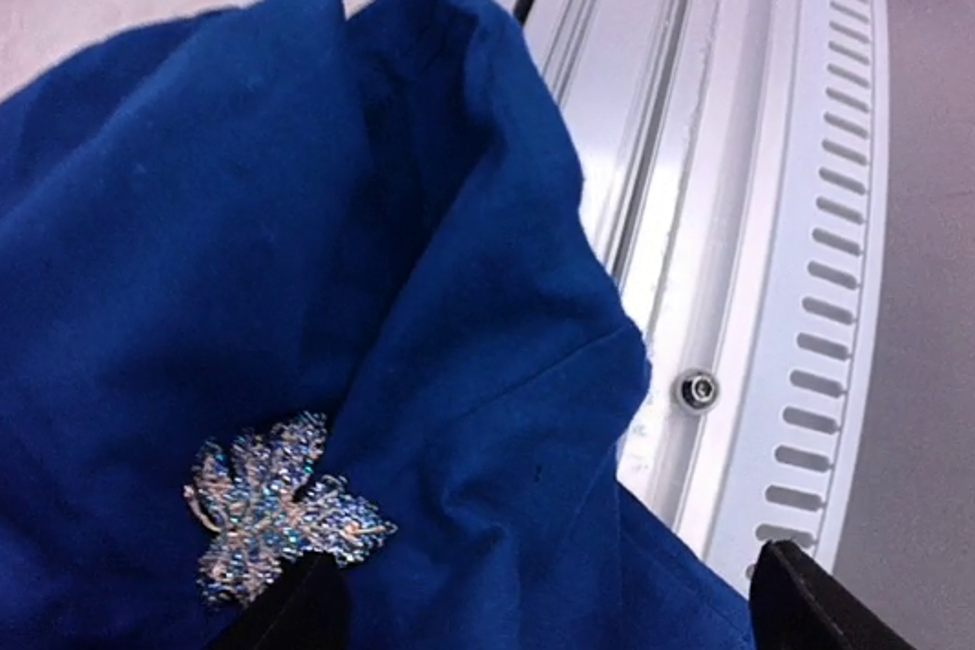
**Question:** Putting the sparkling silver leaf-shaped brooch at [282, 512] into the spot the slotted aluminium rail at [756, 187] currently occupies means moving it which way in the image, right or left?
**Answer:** right

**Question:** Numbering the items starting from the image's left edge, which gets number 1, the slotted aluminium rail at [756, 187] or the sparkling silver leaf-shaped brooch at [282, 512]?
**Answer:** the sparkling silver leaf-shaped brooch

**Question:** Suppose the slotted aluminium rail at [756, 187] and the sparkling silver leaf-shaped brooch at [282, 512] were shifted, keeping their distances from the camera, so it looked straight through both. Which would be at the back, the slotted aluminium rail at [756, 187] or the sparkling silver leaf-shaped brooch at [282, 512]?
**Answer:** the slotted aluminium rail

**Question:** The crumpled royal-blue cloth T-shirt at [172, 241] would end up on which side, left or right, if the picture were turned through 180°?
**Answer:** right

